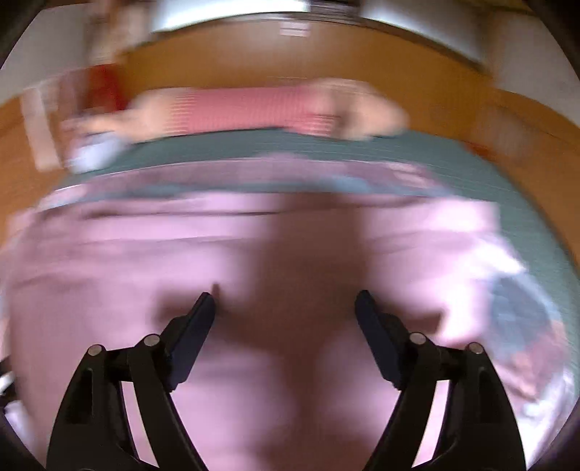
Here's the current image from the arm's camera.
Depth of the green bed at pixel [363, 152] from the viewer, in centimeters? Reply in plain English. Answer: The green bed at pixel [363, 152] appears at a camera distance of 58.6 cm.
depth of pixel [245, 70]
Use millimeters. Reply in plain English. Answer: Pixel [245, 70] has a depth from the camera of 745 mm.
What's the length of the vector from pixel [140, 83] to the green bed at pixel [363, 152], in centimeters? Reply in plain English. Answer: A string stretched from pixel [140, 83] to the green bed at pixel [363, 152] would measure 107.9 cm.
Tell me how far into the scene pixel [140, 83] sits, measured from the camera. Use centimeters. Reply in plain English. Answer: From where the picture was taken, pixel [140, 83] is about 71.9 cm away.
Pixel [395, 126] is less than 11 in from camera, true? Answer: No
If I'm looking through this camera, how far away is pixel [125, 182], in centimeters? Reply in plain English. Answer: Looking through the camera, pixel [125, 182] is about 47.0 cm away.
